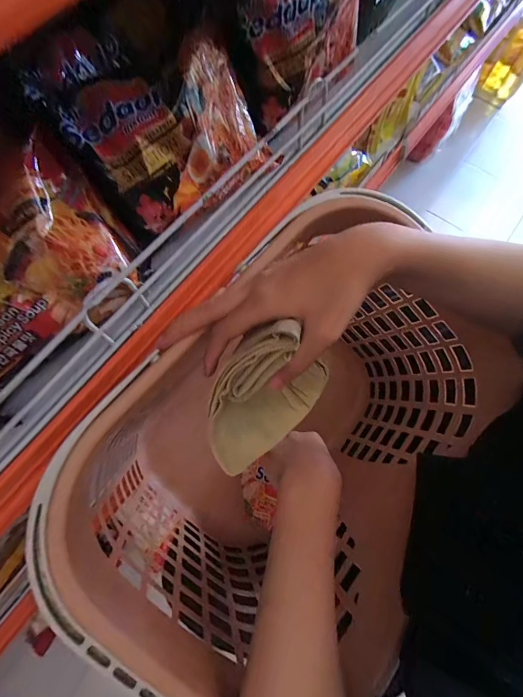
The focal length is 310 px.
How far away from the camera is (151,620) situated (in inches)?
8.80

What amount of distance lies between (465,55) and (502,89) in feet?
2.581

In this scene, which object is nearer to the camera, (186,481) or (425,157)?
(186,481)

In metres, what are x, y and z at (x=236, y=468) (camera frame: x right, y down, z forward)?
(-0.020, 0.093, 0.242)

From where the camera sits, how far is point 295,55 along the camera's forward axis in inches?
9.29

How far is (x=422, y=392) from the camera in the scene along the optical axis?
0.408 metres

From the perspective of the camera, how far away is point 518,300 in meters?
0.248

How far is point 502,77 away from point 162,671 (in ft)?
6.072

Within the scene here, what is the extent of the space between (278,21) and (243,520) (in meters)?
0.544

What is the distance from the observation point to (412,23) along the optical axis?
1.069ft

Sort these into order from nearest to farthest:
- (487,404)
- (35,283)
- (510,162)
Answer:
(35,283), (487,404), (510,162)

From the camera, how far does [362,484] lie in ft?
1.279

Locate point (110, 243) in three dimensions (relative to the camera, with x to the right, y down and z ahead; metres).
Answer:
(-0.097, -0.068, 0.202)

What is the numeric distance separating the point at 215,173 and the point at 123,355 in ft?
0.487

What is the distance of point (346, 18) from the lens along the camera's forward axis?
25.2cm

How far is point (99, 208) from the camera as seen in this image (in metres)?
0.206

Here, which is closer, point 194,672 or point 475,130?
point 194,672

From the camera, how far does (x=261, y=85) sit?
0.243m

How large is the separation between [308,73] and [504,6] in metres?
0.927

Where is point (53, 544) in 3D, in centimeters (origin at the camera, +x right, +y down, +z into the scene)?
(-12.4, 11.7, 18.8)

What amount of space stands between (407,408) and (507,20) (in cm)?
101.0

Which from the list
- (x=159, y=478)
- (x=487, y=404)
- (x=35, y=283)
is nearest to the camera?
(x=35, y=283)

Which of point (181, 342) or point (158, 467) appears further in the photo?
point (158, 467)
